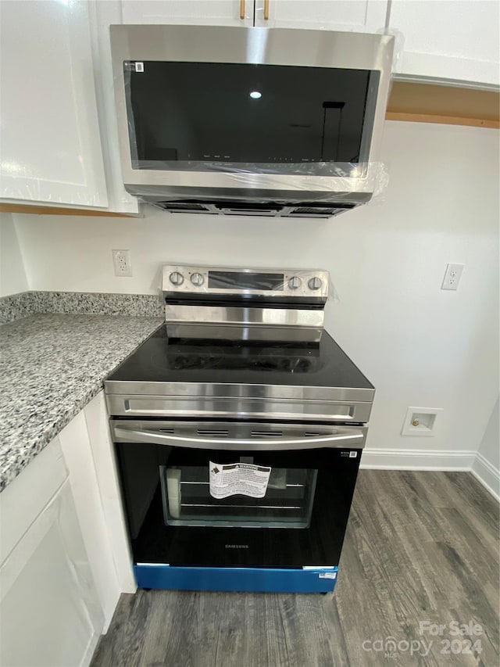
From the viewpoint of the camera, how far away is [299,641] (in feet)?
3.07

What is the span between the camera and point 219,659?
35.0 inches

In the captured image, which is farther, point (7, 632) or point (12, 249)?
point (12, 249)

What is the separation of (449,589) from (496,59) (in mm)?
1808

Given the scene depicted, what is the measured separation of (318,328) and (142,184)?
2.88 ft

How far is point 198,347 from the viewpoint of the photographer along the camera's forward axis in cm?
106

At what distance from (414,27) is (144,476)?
1.52 meters

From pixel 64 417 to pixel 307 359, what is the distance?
72 centimetres

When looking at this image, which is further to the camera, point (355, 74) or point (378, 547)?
point (378, 547)

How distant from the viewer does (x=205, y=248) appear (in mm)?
1289

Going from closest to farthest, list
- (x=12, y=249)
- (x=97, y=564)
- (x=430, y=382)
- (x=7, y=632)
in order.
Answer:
(x=7, y=632) < (x=97, y=564) < (x=12, y=249) < (x=430, y=382)

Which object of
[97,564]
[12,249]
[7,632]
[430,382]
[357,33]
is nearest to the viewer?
[7,632]

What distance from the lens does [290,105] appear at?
30.0 inches

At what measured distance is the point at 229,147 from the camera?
796 mm

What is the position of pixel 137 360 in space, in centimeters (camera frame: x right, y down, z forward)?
(-36, 9, 90)

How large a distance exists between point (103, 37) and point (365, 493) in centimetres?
211

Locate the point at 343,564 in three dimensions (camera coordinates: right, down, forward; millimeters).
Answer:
(387, 955, 1171)

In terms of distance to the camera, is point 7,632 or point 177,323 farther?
point 177,323

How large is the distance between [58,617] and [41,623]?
79mm

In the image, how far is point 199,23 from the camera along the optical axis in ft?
2.58

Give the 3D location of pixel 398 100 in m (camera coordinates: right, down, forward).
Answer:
(0.54, -0.85, 1.03)

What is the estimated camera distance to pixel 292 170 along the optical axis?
2.65ft

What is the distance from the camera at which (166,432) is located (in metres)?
0.82
